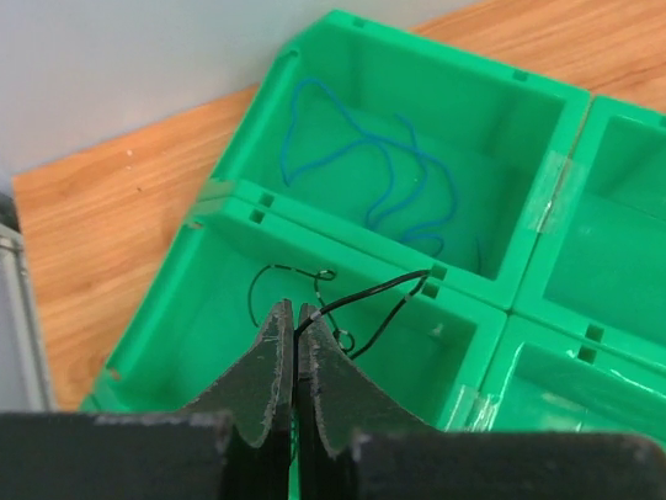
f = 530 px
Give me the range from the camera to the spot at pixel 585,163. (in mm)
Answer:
257
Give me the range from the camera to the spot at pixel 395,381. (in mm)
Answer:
305
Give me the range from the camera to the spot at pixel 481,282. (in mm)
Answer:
243
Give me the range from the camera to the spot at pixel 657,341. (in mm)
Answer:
304
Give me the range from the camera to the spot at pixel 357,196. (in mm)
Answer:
340
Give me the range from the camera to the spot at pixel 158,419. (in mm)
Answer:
34
